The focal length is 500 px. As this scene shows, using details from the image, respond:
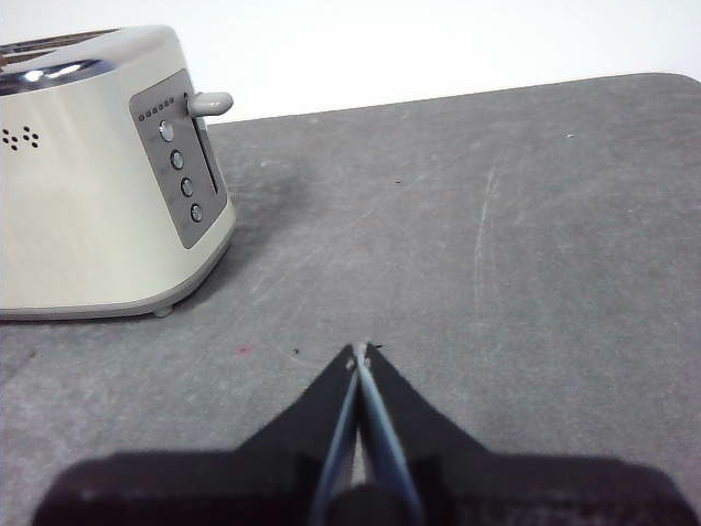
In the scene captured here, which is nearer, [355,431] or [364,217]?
[355,431]

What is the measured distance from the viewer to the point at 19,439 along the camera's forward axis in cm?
29.2

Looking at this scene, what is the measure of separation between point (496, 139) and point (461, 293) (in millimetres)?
288

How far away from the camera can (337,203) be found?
48.8cm

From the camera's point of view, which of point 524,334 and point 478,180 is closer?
point 524,334

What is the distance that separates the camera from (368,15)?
0.677 m

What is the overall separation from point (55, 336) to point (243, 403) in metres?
0.177

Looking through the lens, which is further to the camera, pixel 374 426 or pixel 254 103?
pixel 254 103

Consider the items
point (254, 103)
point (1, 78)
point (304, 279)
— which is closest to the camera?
point (1, 78)

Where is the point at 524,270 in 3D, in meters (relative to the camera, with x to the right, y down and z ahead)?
(0.123, 0.005, 0.351)

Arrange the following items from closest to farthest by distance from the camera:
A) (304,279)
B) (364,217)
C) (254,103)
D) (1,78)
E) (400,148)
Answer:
1. (1,78)
2. (304,279)
3. (364,217)
4. (400,148)
5. (254,103)

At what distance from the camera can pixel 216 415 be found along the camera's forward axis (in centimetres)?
28.5

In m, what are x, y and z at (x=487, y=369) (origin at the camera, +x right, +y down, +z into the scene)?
(0.078, 0.061, 0.280)

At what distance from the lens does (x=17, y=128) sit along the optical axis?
28.4 cm

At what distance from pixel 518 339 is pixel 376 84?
53.1 cm

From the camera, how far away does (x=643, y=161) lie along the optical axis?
457mm

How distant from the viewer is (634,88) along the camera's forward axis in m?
0.630

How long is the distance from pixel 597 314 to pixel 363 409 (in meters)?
0.240

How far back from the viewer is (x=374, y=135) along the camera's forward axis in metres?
0.637

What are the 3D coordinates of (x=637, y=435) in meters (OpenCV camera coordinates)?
(0.134, 0.081, 0.232)

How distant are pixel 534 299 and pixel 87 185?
0.944 ft

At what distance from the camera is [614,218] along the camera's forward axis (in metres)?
0.386

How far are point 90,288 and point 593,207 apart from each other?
386mm
